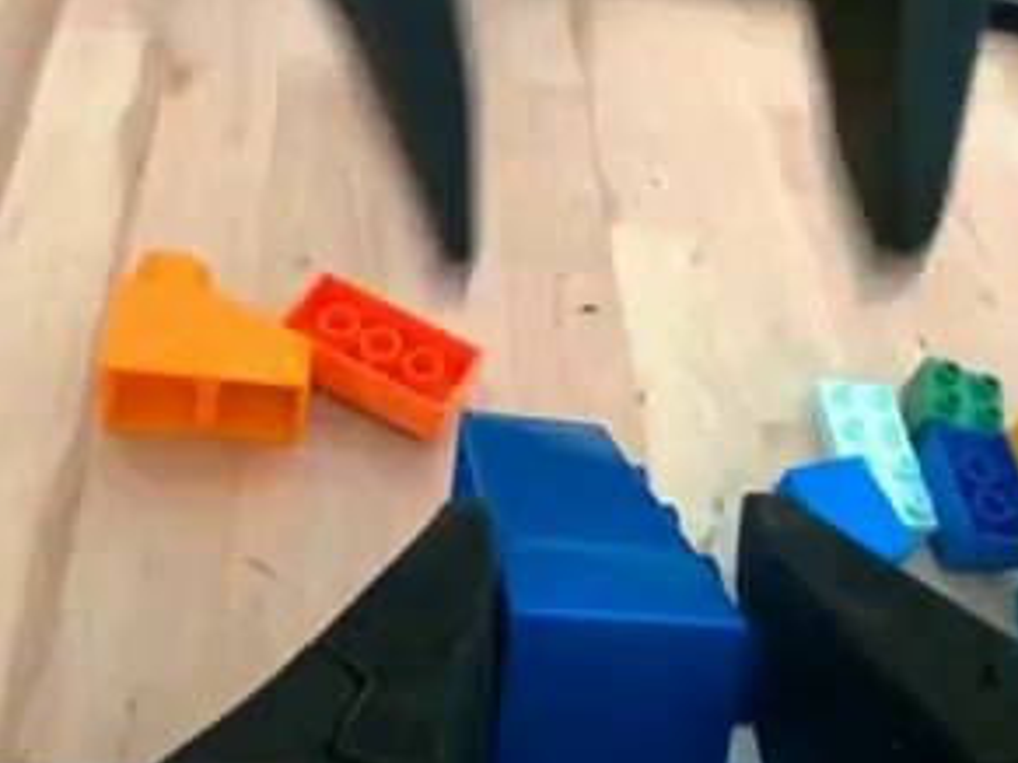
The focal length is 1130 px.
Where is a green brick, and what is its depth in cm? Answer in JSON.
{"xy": [956, 397], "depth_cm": 42.5}
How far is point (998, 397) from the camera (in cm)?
43.4
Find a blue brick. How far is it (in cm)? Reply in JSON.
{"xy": [995, 537], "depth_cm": 39.2}
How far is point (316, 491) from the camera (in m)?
0.362
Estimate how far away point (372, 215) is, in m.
0.448
